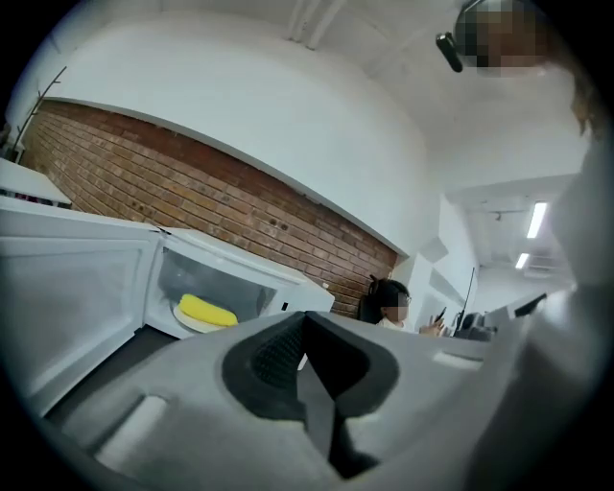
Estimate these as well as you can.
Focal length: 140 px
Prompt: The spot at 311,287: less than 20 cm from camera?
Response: No.

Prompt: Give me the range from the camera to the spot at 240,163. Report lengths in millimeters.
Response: 700

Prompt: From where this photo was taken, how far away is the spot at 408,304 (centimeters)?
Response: 79.3

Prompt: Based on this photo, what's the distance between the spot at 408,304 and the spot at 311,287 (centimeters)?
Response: 83.9

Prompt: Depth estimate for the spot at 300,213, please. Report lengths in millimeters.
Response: 852

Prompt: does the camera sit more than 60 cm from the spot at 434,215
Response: Yes.

